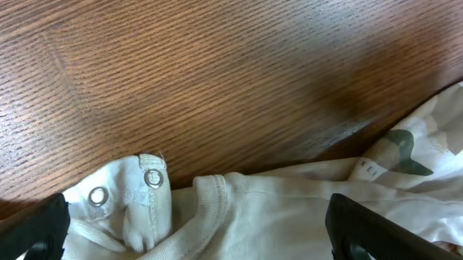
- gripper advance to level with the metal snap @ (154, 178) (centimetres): 3
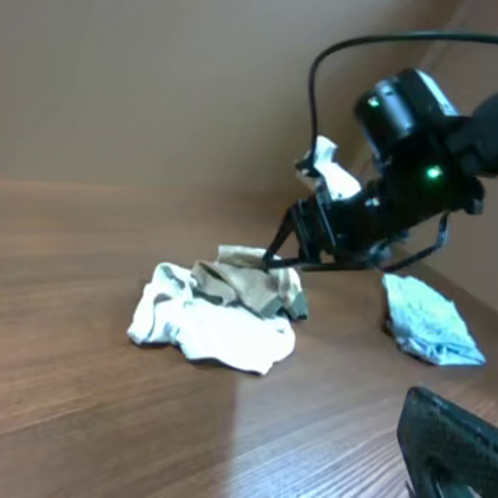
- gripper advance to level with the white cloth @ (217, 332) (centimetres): 31
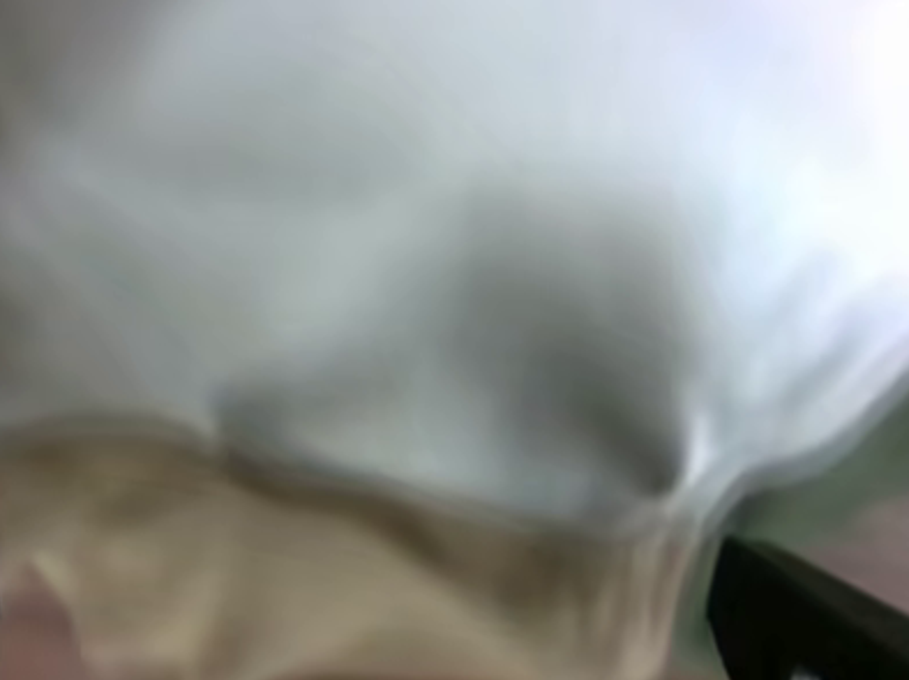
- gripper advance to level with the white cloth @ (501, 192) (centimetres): 2
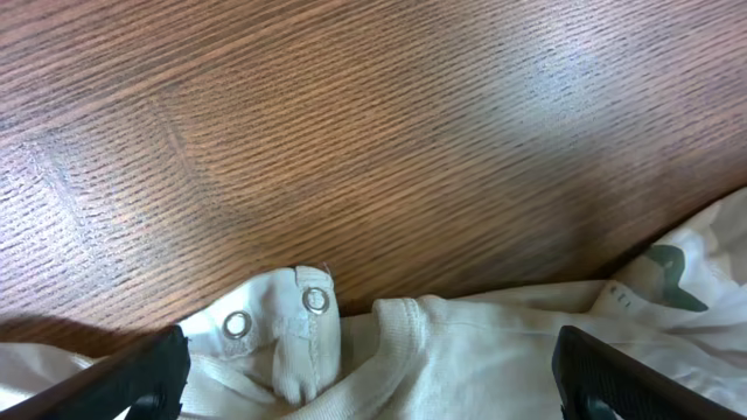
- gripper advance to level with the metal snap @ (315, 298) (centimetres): 3
